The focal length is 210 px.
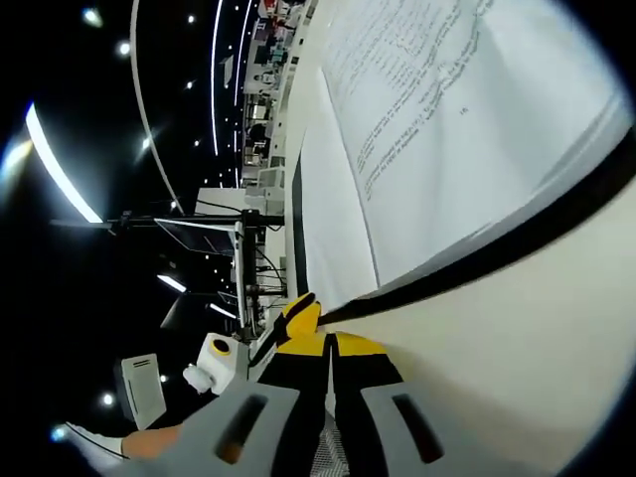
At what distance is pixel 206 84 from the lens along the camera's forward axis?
3.275 metres

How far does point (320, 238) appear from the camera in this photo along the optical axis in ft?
0.723

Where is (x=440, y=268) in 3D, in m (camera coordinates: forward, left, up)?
(0.074, -0.045, -0.010)

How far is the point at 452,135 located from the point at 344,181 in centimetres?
10.0

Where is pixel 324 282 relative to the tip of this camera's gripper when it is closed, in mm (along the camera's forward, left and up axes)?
(75, 6, 23)

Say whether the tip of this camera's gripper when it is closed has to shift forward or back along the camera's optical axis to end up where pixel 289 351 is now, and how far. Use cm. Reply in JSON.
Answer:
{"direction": "back", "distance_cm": 4.0}

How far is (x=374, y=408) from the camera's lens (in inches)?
1.79

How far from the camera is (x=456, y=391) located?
0.054 meters

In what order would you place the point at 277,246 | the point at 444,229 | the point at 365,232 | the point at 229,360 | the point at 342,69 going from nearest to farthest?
the point at 444,229
the point at 365,232
the point at 342,69
the point at 229,360
the point at 277,246

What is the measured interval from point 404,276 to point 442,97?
7.3cm

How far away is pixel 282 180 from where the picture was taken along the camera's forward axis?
3.189 metres

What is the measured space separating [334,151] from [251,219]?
20.53 inches

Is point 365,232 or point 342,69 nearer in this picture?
point 365,232

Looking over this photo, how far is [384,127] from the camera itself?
9.3 centimetres

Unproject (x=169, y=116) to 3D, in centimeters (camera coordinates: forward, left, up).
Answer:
(252.9, 291.0, 234.4)

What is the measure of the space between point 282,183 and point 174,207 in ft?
7.468

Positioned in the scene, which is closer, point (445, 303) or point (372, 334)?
point (445, 303)

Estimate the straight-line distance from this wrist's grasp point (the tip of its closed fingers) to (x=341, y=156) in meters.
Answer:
0.132

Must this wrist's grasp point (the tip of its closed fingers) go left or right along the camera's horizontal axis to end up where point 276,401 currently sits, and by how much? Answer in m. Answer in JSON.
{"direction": "left", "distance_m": 0.019}

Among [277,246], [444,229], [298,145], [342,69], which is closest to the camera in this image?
[444,229]

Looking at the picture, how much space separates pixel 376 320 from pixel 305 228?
0.692 ft

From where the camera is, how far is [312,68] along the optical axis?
335 mm

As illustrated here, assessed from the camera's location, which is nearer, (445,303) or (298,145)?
(445,303)

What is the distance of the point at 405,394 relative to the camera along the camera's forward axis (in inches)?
2.01

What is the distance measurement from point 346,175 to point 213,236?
51.2cm

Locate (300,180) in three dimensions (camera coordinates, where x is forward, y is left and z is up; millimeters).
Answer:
(370, 47, 114)

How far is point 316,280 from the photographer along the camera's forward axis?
234 mm
